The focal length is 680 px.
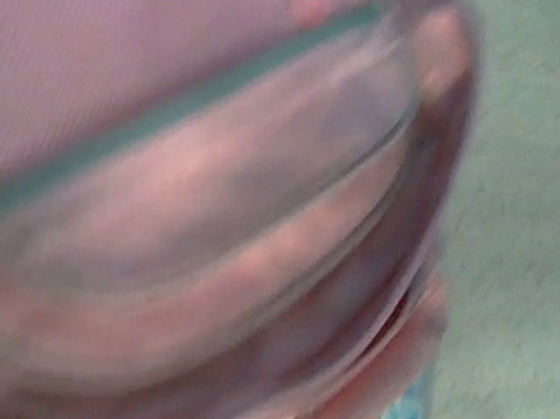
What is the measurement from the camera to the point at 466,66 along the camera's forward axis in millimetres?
377

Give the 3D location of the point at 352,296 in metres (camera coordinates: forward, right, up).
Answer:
(0.286, 0.030, -0.037)

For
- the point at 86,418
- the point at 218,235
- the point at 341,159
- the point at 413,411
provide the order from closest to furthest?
the point at 86,418
the point at 218,235
the point at 341,159
the point at 413,411

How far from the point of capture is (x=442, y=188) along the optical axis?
33.5 centimetres

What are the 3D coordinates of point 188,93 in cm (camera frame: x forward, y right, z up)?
(27.0, -3.7, 4.6)

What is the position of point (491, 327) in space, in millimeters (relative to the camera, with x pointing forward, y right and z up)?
(439, 133, -76)

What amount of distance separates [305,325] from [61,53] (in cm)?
13.9

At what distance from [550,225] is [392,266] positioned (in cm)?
24.5

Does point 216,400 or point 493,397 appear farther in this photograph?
point 493,397

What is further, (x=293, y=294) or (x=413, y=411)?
(x=413, y=411)

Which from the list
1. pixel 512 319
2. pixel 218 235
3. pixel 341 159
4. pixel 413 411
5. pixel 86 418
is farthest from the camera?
pixel 512 319

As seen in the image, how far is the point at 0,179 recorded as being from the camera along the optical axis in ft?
0.73

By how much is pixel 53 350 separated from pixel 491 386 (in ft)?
0.98

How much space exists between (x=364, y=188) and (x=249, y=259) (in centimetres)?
7.6

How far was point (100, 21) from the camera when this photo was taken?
0.840ft

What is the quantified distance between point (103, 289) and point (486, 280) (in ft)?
0.95

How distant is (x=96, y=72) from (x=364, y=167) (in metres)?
0.13

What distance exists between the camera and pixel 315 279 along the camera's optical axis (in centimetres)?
27.8

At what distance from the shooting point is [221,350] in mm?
250

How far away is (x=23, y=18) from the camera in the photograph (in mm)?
239

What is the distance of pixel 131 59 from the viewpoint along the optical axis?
0.26 meters

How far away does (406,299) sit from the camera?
305 mm

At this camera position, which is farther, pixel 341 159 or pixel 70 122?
pixel 341 159
